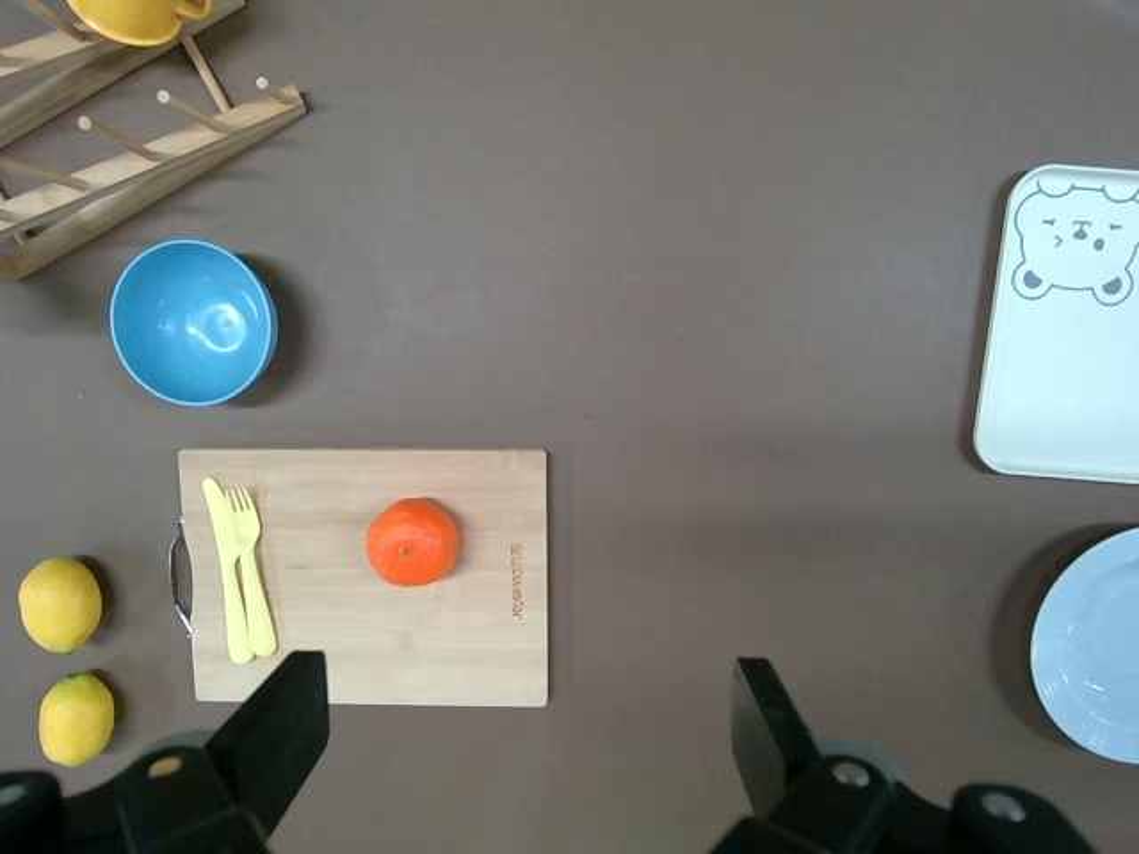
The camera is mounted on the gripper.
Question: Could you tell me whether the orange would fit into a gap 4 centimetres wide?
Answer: No.

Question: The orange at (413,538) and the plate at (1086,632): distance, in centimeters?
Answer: Around 60.8 centimetres.

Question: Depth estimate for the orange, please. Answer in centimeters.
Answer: Around 56.6 centimetres.

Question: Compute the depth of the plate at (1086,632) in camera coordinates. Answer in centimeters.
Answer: Around 62.2 centimetres.

